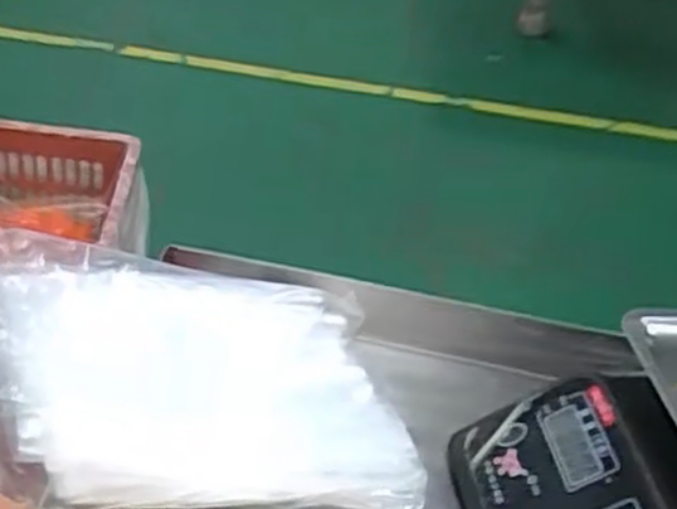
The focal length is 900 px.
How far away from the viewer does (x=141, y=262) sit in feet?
2.072

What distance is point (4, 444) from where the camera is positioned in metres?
0.468

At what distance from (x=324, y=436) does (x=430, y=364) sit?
153mm

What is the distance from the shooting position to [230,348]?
0.597 meters

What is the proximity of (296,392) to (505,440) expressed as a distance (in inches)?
5.41

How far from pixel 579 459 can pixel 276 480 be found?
0.592 ft

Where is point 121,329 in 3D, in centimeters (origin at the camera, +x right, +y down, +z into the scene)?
(-14.0, 4.8, 56.6)

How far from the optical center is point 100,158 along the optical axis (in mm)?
1125

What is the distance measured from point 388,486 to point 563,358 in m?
0.196

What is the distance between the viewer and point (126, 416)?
52.2 centimetres

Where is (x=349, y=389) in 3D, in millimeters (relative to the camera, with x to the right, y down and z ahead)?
(7, 96, 639)

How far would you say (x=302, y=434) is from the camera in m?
0.582

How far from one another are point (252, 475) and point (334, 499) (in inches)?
2.40

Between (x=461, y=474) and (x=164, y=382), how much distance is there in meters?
0.209

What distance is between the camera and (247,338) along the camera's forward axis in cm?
60.9

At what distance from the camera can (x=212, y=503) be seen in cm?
53.0

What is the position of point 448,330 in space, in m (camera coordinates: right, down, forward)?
(0.081, 0.061, 0.714)

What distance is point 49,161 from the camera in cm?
115.6
